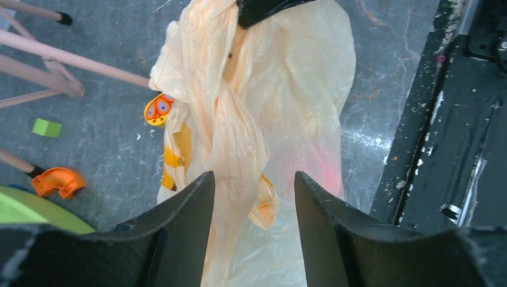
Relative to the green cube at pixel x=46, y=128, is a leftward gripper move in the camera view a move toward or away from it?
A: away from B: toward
B
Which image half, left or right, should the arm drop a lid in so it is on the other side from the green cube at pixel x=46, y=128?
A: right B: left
A
